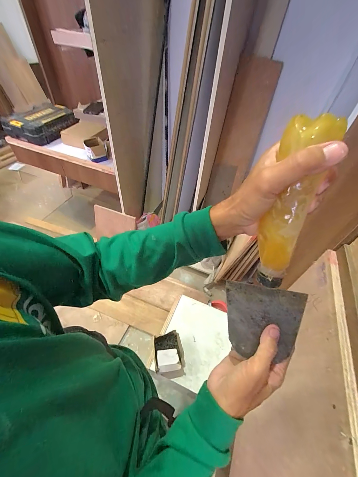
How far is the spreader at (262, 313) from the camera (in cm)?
27.9
